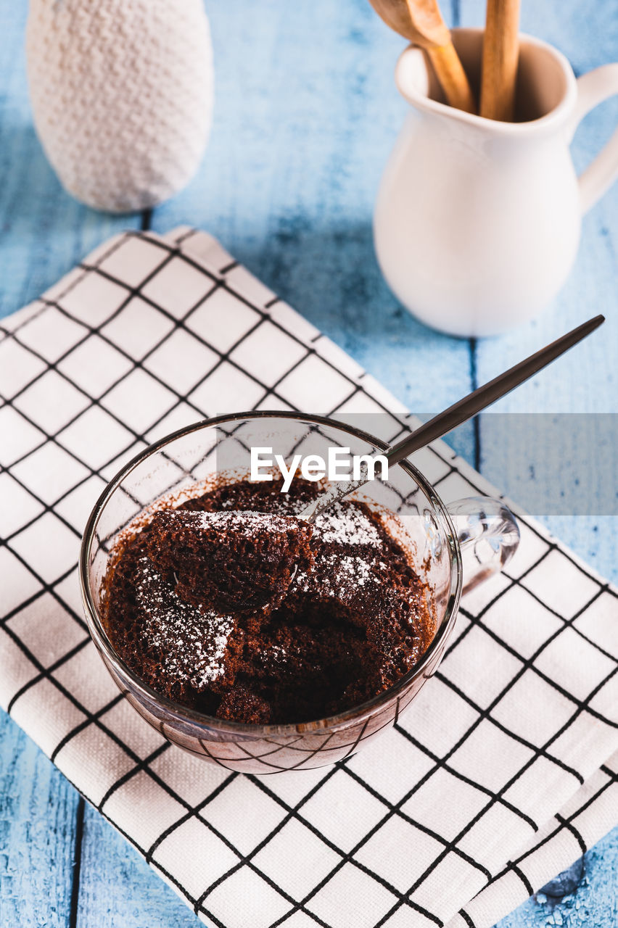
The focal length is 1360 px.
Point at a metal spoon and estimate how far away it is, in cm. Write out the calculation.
Location: (458, 413)
Edge pixels: (299, 516), (603, 315)
Size in the image = √((603 - 299)² + (516 - 315)²) = 364 px
Actual size ≈ 10.3 cm
Distance from the camera = focal length × actual size / size in the image = 1360 × 10.3 / 364 = 38.5 cm
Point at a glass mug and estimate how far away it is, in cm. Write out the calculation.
Location: (402, 494)
Edge pixels: (83, 594), (514, 549)
Size in the image = √((514 - 83)² + (594 - 549)²) = 433 px
Actual size ≈ 12.5 cm
Distance from the camera = focal length × actual size / size in the image = 1360 × 12.5 / 433 = 39.3 cm
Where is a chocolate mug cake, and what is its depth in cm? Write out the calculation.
Location: (265, 605)
Edge pixels: (101, 591), (432, 619)
Size in the image = √((432 - 101)² + (619 - 591)²) = 332 px
Actual size ≈ 9.2 cm
Distance from the camera = focal length × actual size / size in the image = 1360 × 9.2 / 332 = 37.7 cm
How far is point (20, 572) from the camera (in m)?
0.424
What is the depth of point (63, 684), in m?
0.406
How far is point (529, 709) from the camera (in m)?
0.406
